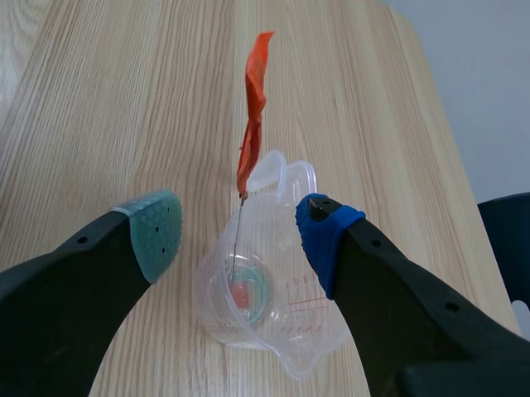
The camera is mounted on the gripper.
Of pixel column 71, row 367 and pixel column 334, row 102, pixel column 334, row 102 is lower.
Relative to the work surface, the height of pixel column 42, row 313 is 14 centimetres.
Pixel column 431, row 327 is 19 centimetres above the work surface.
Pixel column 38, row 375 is 13 centimetres above the work surface.
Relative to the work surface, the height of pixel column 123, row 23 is 0 centimetres.
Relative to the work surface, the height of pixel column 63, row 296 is 14 centimetres.
